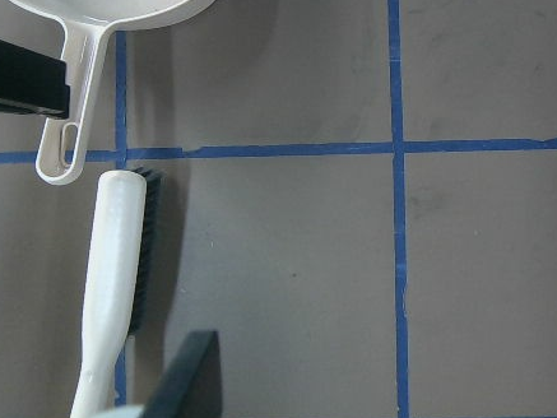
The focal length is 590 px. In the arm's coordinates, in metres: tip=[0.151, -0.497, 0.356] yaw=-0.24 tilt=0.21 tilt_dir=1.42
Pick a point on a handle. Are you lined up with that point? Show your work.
Handle: at (83, 51)
Where the gripper would land: (377, 239)
Offset right in the picture ~ -0.228 m
Offset up in the picture ~ 0.153 m
Picture right, in the arm's axes = (cos(yaw), sin(yaw)) = (cos(-0.24), sin(-0.24)) = (0.971, -0.238)
Picture up, in the arm's axes = (-sin(yaw), cos(yaw)) = (0.238, 0.971)
Move = offset right * picture right + offset up * picture up = -0.228 * (0.971, -0.238) + 0.153 * (0.238, 0.971) = (-0.185, 0.203) m
Goal = tip + move = (0.151, -0.497) + (-0.185, 0.203) = (-0.034, -0.294) m
Distance to move = sqrt((-0.185)**2 + 0.203**2) = 0.275 m
Lined up (within 0.02 m)? 0.275 >= 0.02, so no
